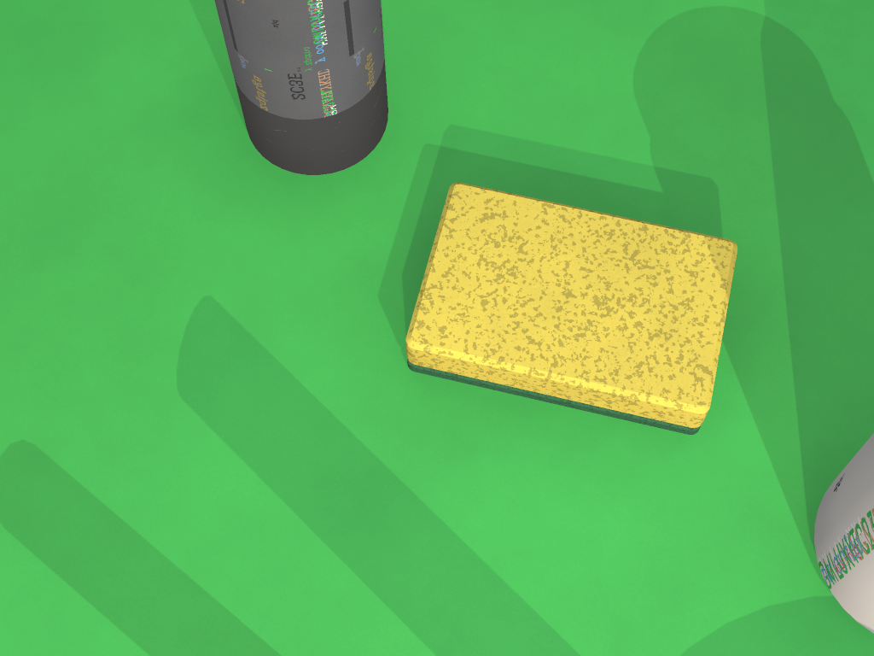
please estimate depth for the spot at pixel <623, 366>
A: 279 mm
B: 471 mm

B

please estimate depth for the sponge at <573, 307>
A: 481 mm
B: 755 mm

A

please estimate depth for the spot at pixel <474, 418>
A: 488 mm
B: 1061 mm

A

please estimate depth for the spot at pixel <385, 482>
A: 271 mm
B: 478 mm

B

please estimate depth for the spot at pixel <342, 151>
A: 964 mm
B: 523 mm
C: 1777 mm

B

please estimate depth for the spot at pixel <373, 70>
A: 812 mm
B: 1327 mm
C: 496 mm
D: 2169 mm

C

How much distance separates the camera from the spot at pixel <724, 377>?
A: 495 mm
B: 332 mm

A

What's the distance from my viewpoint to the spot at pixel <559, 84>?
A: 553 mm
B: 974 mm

A

